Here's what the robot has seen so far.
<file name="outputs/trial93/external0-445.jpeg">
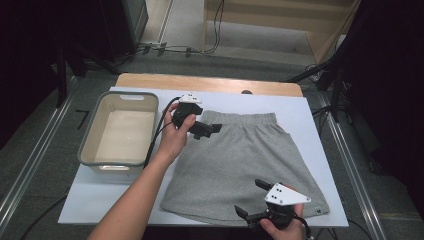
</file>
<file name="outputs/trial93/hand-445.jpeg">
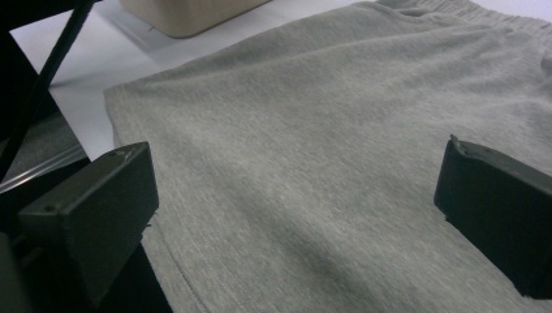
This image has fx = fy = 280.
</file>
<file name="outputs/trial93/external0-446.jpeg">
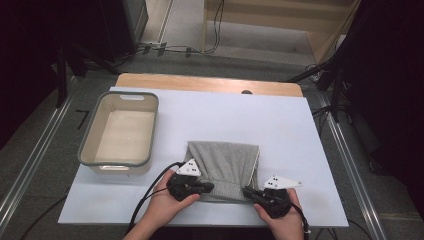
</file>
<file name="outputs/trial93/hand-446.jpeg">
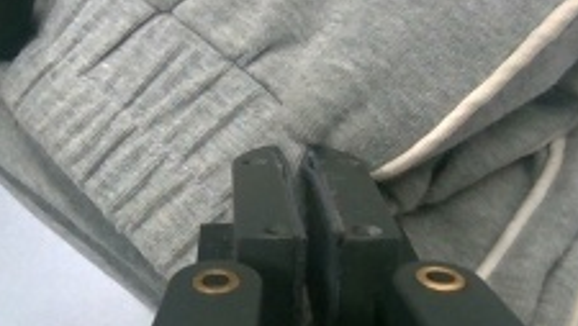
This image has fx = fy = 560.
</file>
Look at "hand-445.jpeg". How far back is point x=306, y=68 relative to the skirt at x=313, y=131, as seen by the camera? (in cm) 5.7 centimeters
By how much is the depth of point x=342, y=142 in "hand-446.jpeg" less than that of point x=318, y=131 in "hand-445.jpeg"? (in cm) 11.4 centimeters
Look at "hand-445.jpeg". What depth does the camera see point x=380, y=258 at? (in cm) 15.2 centimeters
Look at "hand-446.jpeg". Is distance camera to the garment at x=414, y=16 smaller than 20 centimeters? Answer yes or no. Yes
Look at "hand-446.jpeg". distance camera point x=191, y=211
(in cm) 10.6 centimeters
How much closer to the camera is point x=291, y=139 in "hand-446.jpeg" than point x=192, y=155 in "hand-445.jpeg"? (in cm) 10.4 centimeters
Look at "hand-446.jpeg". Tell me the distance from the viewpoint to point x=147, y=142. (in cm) 11.7 centimeters
